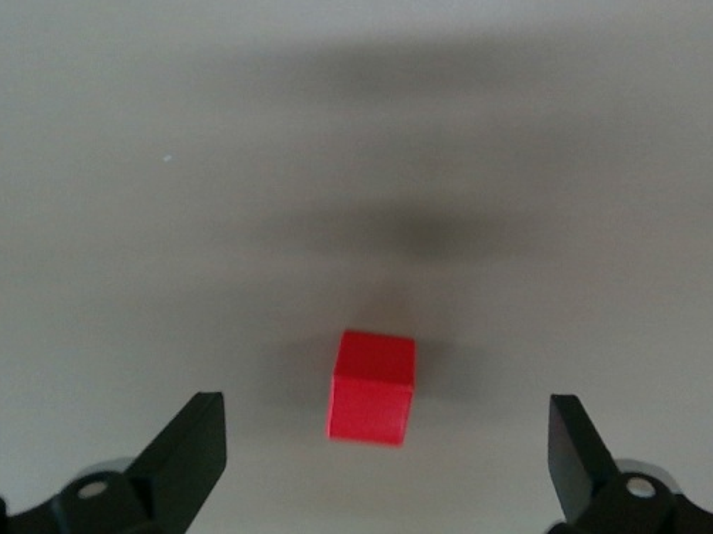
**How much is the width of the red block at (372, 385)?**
Approx. 4.7 cm.

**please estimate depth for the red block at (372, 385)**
Approx. 32.5 cm.

